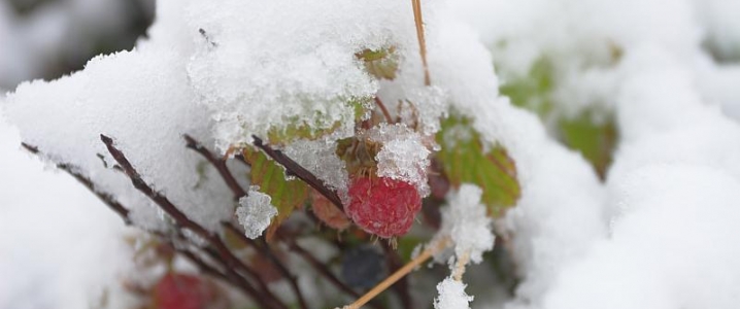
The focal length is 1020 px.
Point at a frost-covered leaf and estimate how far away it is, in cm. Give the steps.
Location: (313, 125)
Edges: (267, 139), (369, 105)
Size in the image = √((369 − 267)² + (139 − 105)²) = 108 px
Real size ≈ 2.3 cm
Depth = focal length × real size / size in the image = 1020 × 2.3 / 108 = 21.7 cm
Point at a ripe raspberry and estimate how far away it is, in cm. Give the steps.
Location: (382, 205)
Edges: (349, 197), (416, 212)
Size in the image = √((416 − 349)² + (212 − 197)²) = 69 px
Real size ≈ 1.5 cm
Depth = focal length × real size / size in the image = 1020 × 1.5 / 69 = 22.2 cm
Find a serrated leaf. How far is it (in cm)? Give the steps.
Location: (477, 165)
Edges: (442, 121), (513, 204)
Size in the image = √((513 − 442)² + (204 − 121)²) = 109 px
Real size ≈ 2.9 cm
Depth = focal length × real size / size in the image = 1020 × 2.9 / 109 = 27.1 cm
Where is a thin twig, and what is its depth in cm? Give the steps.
Location: (89, 186)
Edges: (21, 143), (132, 222)
Size in the image = √((132 − 21)² + (222 − 143)²) = 136 px
Real size ≈ 3.4 cm
Depth = focal length × real size / size in the image = 1020 × 3.4 / 136 = 25.5 cm
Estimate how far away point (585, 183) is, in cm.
28.6
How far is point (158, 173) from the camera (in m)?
0.250
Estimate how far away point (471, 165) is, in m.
0.273
